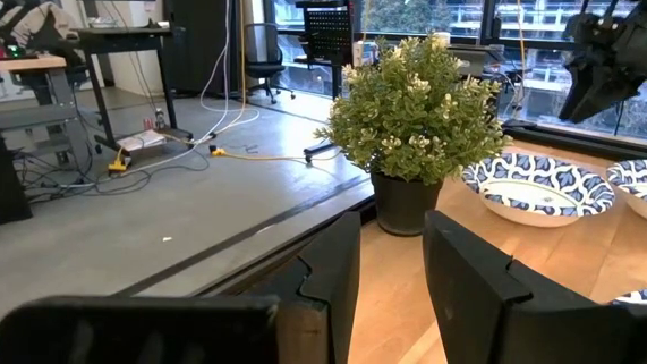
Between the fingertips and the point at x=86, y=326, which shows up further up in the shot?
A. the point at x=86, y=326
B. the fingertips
B. the fingertips

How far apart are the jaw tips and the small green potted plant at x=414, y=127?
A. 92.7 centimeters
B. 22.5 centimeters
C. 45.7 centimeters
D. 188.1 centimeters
B. 22.5 centimeters

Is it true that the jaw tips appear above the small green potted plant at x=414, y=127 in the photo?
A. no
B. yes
A. no

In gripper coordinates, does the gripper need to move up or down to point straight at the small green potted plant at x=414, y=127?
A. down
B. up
A. down

